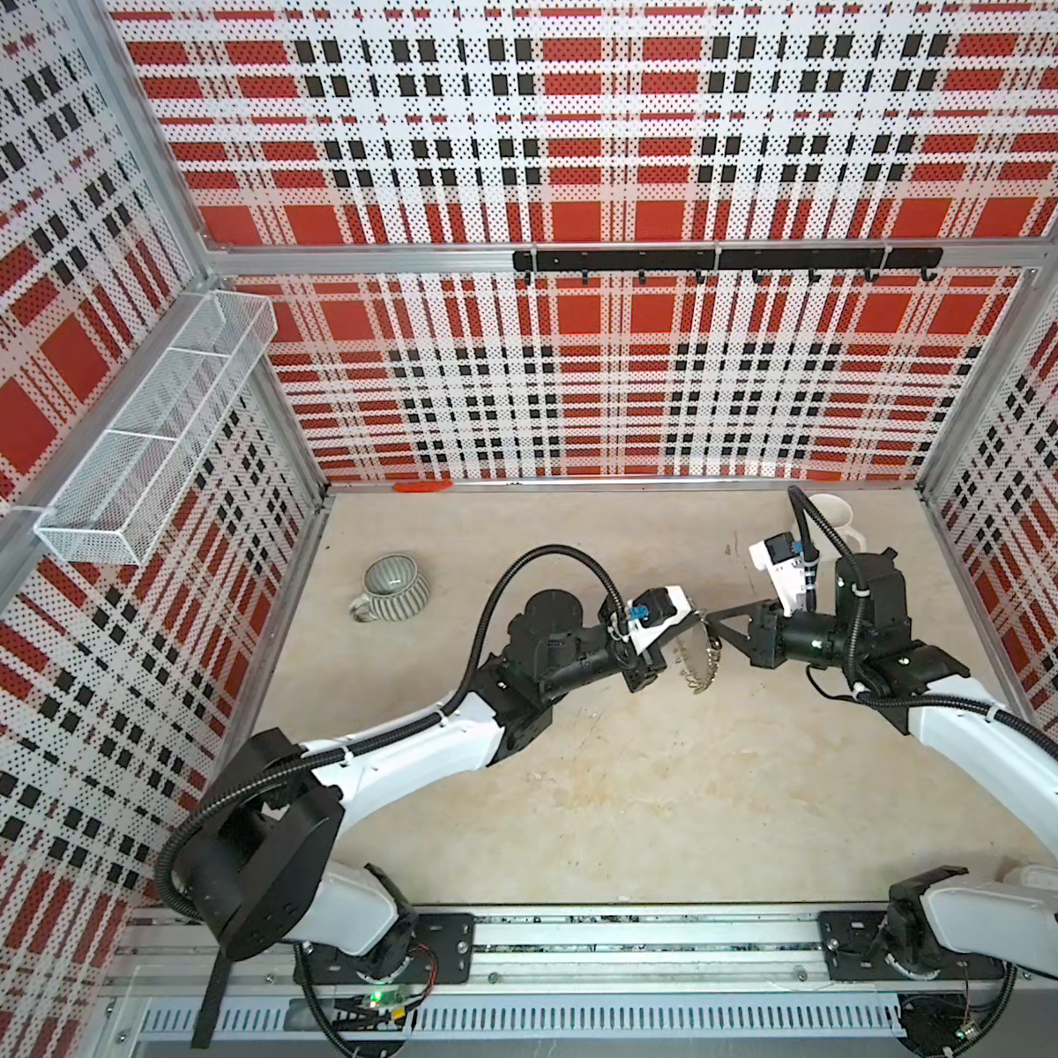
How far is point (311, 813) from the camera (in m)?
0.432
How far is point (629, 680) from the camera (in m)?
0.719
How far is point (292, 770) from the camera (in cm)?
44.6
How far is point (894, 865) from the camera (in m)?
0.819
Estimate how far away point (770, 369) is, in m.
1.114
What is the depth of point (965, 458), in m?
1.179
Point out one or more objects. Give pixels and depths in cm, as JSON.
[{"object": "grey striped ceramic mug", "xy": [394, 584], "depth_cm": 109.0}]
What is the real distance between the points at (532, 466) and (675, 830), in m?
0.727
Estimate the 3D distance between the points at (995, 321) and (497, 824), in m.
1.061
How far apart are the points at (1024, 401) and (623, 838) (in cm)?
89.6
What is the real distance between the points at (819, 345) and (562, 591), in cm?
69.9
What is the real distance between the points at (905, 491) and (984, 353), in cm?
29.3
